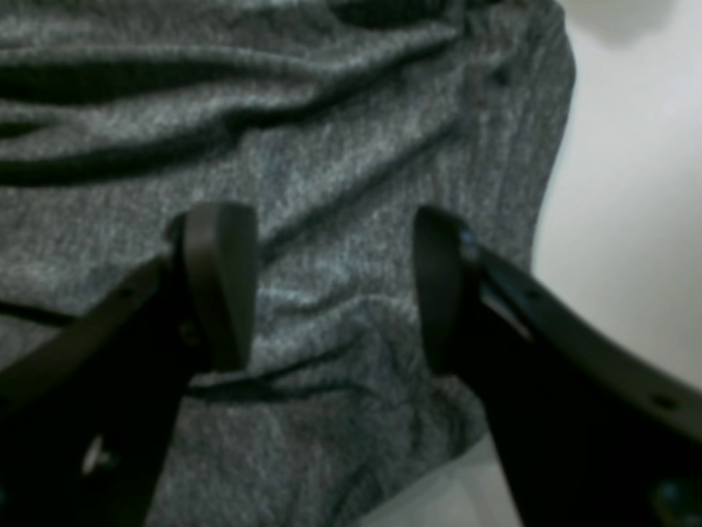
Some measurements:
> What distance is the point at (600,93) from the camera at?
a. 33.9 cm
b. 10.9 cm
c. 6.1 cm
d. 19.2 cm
d
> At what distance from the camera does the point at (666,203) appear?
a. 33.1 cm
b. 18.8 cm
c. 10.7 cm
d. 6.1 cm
b
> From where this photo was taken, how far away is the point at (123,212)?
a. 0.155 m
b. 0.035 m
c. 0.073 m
a
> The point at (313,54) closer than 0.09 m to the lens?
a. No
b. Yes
a
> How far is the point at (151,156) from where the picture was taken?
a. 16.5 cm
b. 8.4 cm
a
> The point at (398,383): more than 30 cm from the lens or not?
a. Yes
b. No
b
